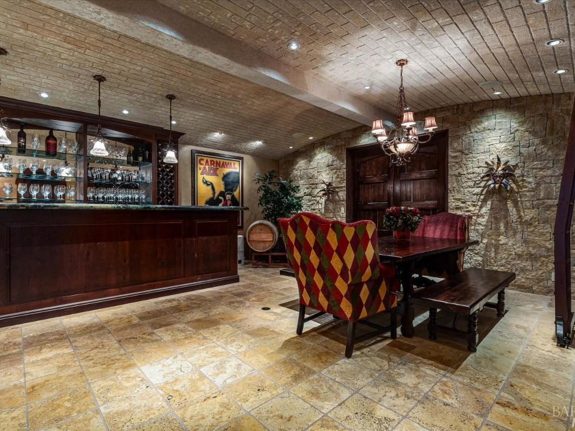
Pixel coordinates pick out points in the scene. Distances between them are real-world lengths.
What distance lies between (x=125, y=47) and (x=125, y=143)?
2.89 metres

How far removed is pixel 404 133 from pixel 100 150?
479cm

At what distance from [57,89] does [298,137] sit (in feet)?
13.9

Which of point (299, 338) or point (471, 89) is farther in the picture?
point (471, 89)

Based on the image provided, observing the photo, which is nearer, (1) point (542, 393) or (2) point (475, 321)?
(1) point (542, 393)

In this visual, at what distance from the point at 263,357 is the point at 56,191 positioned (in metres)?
4.23

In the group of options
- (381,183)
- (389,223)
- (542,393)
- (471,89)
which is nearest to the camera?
(542,393)

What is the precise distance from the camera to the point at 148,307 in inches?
135

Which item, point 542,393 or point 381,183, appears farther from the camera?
point 381,183

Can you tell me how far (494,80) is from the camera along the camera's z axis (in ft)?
12.8

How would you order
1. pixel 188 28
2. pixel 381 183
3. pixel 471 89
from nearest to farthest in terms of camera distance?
1. pixel 188 28
2. pixel 471 89
3. pixel 381 183

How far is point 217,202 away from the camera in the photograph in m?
7.02

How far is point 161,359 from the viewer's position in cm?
221

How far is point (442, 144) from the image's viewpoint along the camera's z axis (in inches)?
207

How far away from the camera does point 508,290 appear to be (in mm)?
4442

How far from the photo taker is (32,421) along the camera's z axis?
1.55 metres

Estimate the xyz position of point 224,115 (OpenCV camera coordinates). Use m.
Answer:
(-1.12, -1.79, 5.39)

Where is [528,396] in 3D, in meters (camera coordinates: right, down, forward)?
(1.41, 1.05, 1.78)

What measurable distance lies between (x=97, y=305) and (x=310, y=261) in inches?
102

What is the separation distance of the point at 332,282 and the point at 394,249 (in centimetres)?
77

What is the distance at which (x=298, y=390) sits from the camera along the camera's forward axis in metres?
1.82

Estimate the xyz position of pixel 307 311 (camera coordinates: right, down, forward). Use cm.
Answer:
(22, 106, 337)

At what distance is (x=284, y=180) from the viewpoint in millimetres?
6980
